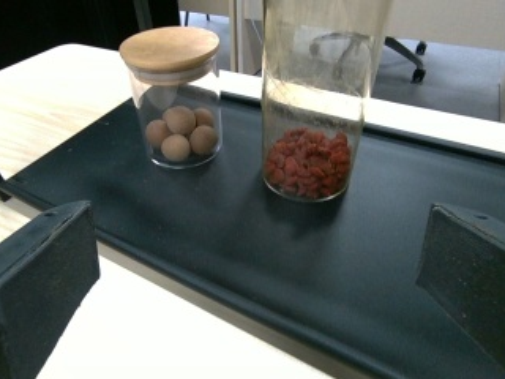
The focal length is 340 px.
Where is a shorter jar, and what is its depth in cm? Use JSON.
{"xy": [168, 54], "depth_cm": 21.7}
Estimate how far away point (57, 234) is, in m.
0.07
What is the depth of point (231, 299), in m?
0.18
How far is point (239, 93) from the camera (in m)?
0.34
